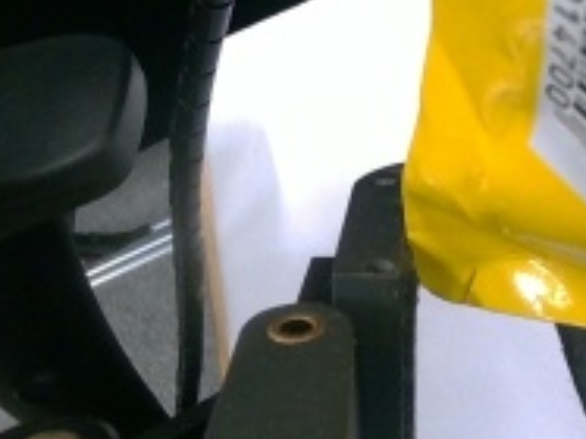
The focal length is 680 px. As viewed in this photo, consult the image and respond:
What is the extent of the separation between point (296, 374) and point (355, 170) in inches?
8.10

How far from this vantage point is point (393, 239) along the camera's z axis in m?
0.086

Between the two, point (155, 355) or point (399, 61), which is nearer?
point (399, 61)

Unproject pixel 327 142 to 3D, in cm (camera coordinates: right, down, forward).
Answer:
(1.5, -3.2, 28.6)

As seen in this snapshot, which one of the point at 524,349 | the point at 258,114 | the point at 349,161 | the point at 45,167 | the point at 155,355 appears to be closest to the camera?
the point at 524,349

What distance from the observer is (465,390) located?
7.78 inches

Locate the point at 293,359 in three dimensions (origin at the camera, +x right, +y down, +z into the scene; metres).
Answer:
(0.000, 0.014, 0.070)

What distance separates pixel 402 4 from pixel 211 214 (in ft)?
0.444

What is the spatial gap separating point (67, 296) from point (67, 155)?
0.354 ft

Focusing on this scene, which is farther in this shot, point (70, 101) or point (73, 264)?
point (73, 264)

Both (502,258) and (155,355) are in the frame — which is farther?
(155,355)

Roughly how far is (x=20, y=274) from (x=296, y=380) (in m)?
0.266

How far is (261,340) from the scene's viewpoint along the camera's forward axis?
7.3 centimetres

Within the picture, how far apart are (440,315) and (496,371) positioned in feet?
0.091

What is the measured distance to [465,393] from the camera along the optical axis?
0.197m

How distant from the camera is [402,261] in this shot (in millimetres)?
81

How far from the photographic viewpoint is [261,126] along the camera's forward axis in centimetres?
31.2

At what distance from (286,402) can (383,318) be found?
0.067 ft

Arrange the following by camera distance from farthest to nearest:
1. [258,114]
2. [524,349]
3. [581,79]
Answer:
[258,114] > [524,349] > [581,79]

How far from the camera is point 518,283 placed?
6.9 cm

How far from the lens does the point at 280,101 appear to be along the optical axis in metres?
0.316

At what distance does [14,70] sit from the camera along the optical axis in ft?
0.917

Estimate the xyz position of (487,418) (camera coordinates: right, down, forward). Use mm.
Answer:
(55, 57, 189)
